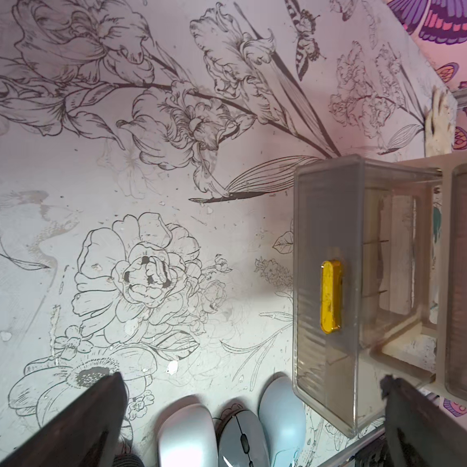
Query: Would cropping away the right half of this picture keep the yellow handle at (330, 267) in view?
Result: No.
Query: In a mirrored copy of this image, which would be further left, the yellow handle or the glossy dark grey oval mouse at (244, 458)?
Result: The yellow handle.
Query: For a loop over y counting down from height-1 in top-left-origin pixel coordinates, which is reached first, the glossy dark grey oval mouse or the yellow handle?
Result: The glossy dark grey oval mouse.
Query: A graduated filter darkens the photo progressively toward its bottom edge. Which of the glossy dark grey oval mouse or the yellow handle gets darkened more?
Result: The glossy dark grey oval mouse.
